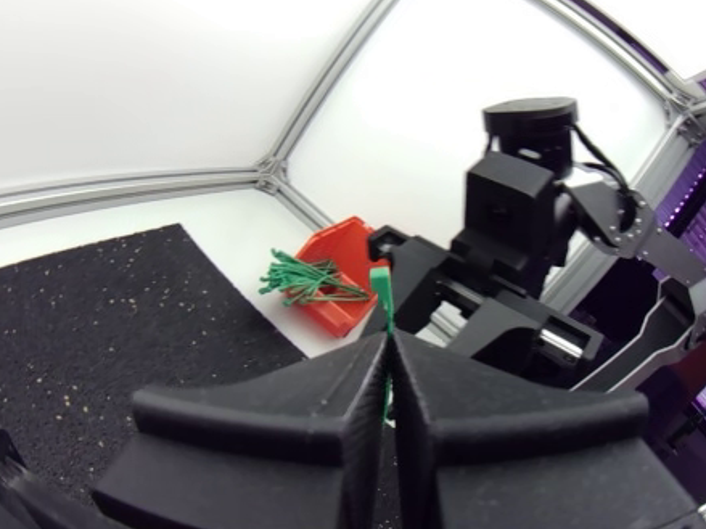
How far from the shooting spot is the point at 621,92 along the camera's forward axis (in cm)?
55.5

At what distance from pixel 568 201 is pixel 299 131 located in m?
0.750

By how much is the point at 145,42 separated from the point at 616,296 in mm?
2079

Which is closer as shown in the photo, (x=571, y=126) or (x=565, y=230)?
(x=571, y=126)

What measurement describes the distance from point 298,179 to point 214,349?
22.52 inches

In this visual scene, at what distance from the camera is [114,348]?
0.338m

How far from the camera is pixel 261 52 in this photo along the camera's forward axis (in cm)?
59.9

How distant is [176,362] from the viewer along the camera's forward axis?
14.96 inches

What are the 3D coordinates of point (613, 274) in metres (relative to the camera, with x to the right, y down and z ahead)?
(1.325, 0.071, 1.526)

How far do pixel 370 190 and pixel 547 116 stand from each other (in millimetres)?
660

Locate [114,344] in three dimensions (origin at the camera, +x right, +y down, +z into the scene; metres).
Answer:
(-0.269, 0.093, 0.341)

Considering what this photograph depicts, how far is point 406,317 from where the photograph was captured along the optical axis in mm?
199

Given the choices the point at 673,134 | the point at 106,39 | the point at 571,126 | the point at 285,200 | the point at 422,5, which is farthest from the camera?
the point at 285,200

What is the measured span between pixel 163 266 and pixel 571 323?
1.640 ft

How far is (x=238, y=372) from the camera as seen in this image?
427 millimetres

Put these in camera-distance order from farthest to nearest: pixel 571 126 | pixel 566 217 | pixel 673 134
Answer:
pixel 673 134, pixel 566 217, pixel 571 126

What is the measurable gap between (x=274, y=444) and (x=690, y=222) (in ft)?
9.107

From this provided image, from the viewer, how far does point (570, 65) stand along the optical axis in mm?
586

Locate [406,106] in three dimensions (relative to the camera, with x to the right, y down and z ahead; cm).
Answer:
(11.4, -35.0, 75.1)

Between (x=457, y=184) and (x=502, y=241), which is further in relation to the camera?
(x=457, y=184)

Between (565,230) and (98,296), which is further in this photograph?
(98,296)

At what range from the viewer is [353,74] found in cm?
77.6

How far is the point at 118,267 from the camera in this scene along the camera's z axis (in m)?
0.419
